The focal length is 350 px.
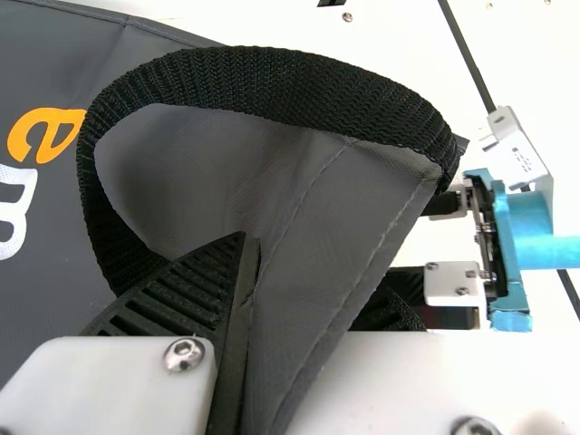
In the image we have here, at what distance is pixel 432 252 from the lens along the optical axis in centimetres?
40.4

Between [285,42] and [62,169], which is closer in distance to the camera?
[62,169]

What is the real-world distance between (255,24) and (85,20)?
0.170 meters

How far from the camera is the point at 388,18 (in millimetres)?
462

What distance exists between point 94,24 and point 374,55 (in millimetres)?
313

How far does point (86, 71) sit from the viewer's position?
323 mm

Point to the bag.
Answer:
[340, 213]

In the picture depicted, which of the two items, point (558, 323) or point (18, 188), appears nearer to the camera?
point (18, 188)

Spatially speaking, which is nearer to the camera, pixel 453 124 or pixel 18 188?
pixel 18 188

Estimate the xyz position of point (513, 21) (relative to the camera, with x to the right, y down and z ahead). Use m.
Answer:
(0.348, -0.297, 0.545)

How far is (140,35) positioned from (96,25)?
40 millimetres

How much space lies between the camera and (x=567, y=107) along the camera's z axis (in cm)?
52.9

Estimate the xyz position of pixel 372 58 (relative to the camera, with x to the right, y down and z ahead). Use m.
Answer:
(0.102, -0.192, 0.439)

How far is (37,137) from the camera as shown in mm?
294

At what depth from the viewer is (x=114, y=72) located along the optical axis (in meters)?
0.328

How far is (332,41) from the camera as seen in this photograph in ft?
1.399

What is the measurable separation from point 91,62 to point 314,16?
25.5 cm

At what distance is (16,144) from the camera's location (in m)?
0.289
